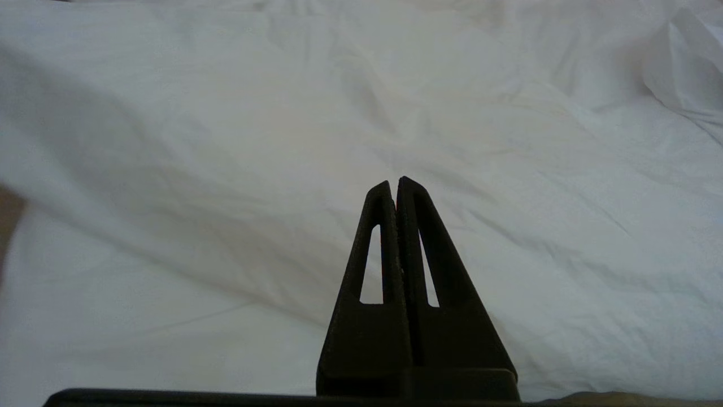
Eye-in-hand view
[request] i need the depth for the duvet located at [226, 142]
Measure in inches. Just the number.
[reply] 13.9
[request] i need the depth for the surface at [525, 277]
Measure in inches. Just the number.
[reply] 13.0
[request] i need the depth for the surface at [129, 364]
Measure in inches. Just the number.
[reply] 13.0
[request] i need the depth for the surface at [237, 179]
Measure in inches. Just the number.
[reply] 13.4
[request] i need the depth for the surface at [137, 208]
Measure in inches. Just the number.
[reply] 14.2
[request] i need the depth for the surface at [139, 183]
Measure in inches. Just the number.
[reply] 13.9
